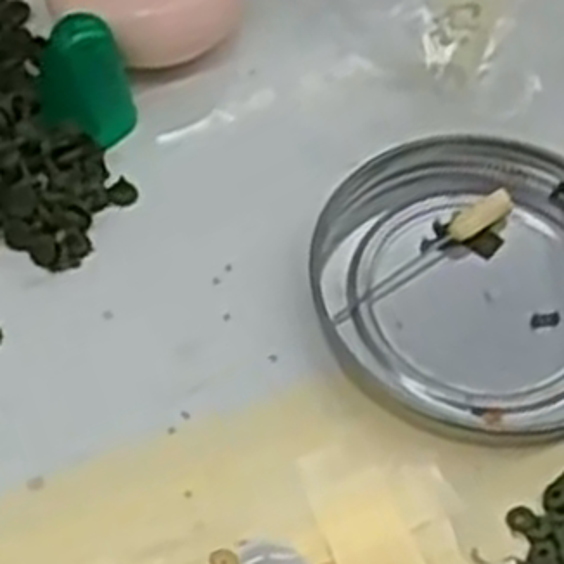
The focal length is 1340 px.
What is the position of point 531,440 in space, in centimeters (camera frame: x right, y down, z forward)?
(5.4, 3.5, 29.5)

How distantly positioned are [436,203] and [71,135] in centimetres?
8.8

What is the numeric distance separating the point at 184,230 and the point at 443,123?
0.068m

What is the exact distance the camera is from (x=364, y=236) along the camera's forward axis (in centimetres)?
31.8

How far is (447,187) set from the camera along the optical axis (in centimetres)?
32.9

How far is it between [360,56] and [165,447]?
11.4 cm

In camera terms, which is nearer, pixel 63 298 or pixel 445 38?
pixel 63 298

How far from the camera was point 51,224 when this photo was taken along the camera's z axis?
310 mm

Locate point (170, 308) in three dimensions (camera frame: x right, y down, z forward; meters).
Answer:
(-0.025, 0.006, 0.306)

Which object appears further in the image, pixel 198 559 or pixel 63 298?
pixel 63 298

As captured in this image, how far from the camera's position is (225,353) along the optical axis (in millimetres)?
300

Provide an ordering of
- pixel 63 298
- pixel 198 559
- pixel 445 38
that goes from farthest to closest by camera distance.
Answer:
1. pixel 445 38
2. pixel 63 298
3. pixel 198 559

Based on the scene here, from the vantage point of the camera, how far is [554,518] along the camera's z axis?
0.923 ft

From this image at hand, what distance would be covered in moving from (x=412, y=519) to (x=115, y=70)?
0.138m

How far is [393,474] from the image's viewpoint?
250 millimetres

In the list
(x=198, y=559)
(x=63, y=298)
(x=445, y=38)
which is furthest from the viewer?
(x=445, y=38)

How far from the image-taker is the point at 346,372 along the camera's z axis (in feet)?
0.981

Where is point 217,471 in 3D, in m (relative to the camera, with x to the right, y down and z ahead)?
(-0.014, 0.040, 0.282)

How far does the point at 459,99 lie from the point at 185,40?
6.8cm

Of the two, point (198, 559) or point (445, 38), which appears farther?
point (445, 38)

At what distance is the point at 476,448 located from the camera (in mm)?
291

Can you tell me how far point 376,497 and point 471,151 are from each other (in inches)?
4.53

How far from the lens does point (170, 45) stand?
335 millimetres
